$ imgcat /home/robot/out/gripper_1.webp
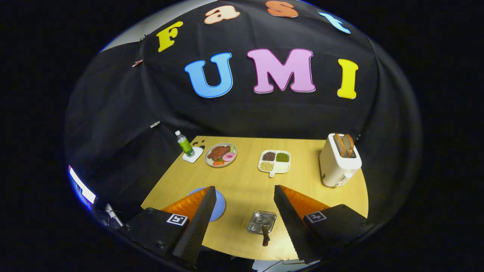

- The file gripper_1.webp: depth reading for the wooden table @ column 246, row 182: 0.55 m
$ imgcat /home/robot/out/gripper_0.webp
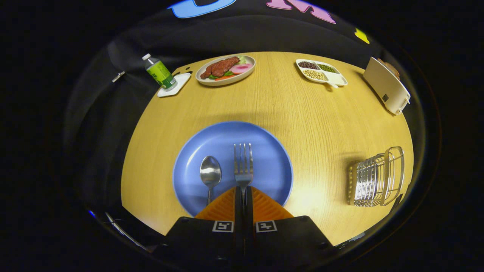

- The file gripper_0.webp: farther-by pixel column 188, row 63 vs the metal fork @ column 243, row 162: 0.30 m
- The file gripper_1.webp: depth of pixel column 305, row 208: 0.08 m
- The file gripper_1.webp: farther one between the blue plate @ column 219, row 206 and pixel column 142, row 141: pixel column 142, row 141
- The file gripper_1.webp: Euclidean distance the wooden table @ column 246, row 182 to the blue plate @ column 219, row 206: 0.18 m
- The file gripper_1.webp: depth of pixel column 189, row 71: 0.62 m
